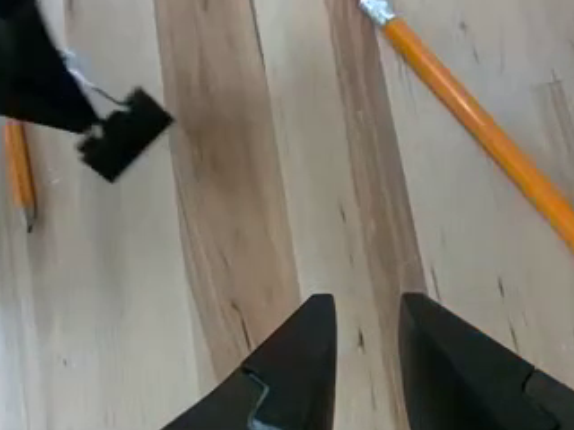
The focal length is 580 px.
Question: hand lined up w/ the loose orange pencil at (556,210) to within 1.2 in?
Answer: no

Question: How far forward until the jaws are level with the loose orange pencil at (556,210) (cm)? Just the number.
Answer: 7.9

